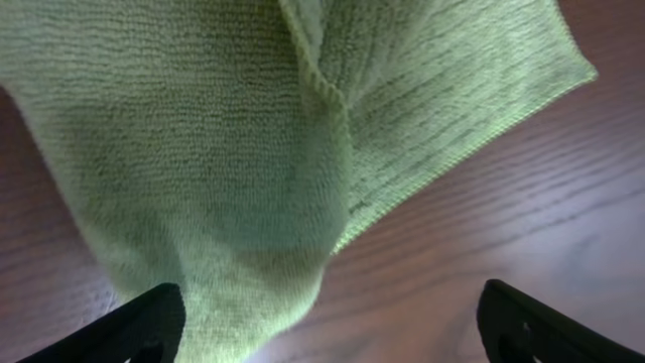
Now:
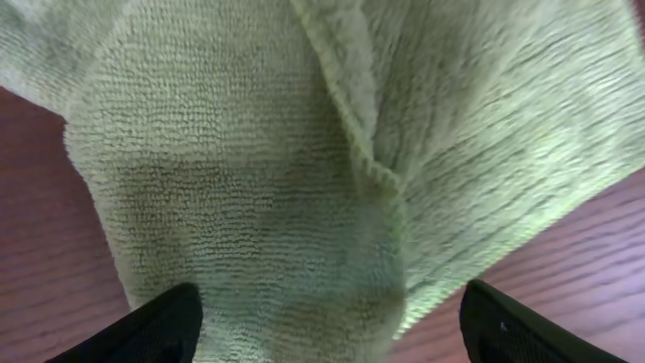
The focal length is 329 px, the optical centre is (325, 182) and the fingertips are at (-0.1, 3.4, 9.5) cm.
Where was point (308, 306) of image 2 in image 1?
[261, 219]
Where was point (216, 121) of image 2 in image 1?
[159, 35]
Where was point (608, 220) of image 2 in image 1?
[514, 153]
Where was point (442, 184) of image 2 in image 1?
[380, 115]
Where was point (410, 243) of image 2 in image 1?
[349, 169]
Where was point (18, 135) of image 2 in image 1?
out of view
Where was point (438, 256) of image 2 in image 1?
[373, 181]
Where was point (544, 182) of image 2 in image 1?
[466, 117]
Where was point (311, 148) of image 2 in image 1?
[259, 67]
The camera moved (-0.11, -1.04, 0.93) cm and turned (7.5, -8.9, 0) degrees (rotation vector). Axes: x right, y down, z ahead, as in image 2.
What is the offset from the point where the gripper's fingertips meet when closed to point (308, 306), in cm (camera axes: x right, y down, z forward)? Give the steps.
Same point in image 1: (261, 219)
Lens distortion: small
With the camera's turn undone = (261, 219) rotated by (-7.5, 8.9, 0) degrees = (312, 263)
Parallax in y = 263 − 306 = -43 px
Pixels from centre = 263 − 182 = 81 px
Depth = (focal length × move down − pixels from centre × move ahead) / parallax = (329 × (-1.04) − 81 × 0.93) / (-43) = (-342.16 − 75.33) / (-43) = -417.49 / (-43) = 9.7 cm
Right of the camera = (x − centre x) × depth / focal length = (308 − 325) × 9.7 / 329 = -0.5 cm
Down from the camera = (y − centre y) × depth / focal length = (306 − 182) × 9.7 / 329 = 3.7 cm
From the fingertips = (right, down, depth) − fingertips = (-0.5, 3.7, 9.7) − (-0.1, 3.4, 9.5) = (-0.4, 0.3, 0.2) cm
Is that point where the fingertips would close? yes
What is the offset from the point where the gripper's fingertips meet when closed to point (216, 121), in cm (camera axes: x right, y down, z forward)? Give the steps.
Same point in image 1: (159, 35)
Lens distortion: small, but the point shifts too little to triangulate reliably
Estimated depth ≈ 9.6 cm
Right of the camera = (x − centre x) × depth / focal length = (216 − 325) × 9.6 / 329 = -3.2 cm
Down from the camera = (y − centre y) × depth / focal length = (121 − 182) × 9.6 / 329 = -1.8 cm
From the fingertips = (right, down, depth) − fingertips = (-3.2, -1.8, 9.6) − (-0.1, 3.4, 9.5) = (-3.1, -5.2, 0.1) cm
Is that point where the fingertips would close? no
